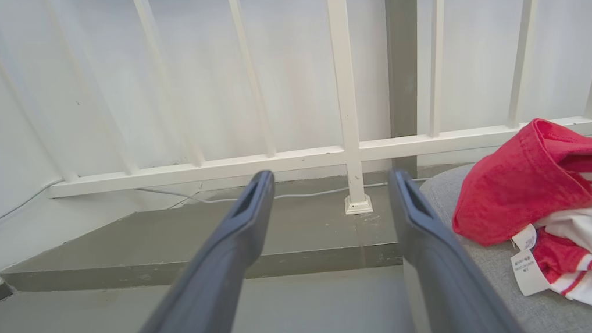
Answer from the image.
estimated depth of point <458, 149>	66 centimetres
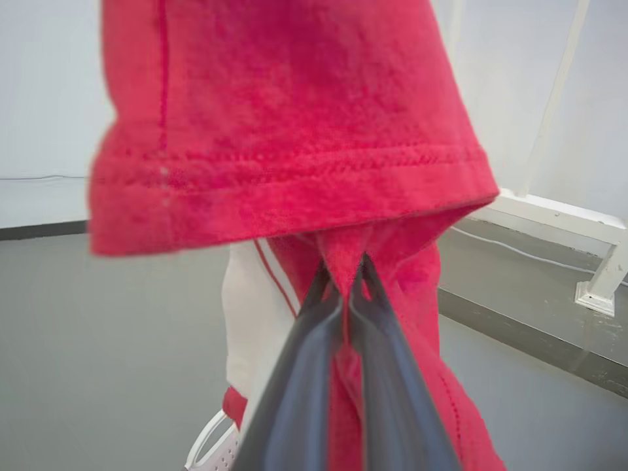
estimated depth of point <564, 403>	53 centimetres
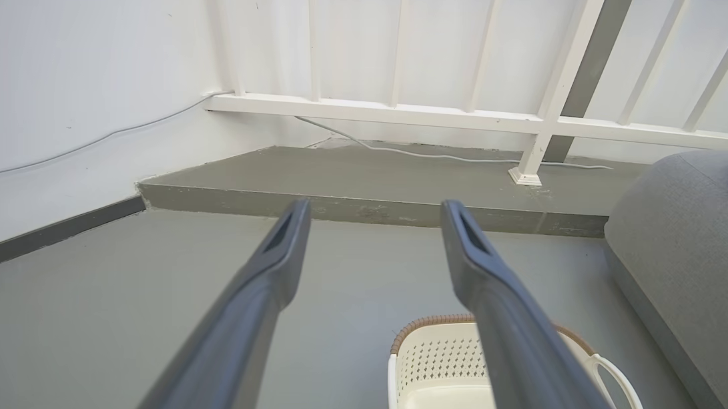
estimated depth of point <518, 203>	83 centimetres
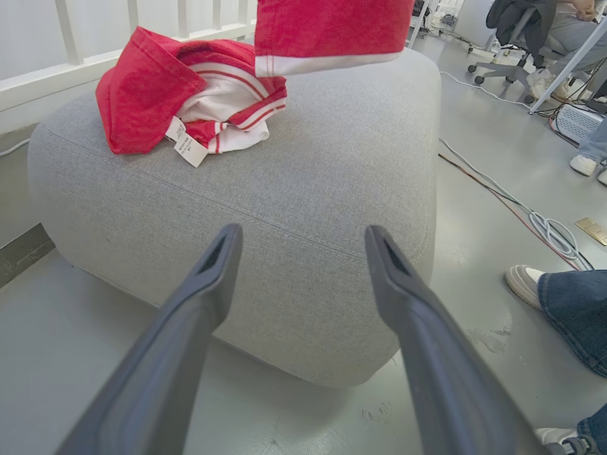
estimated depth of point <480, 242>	91 centimetres
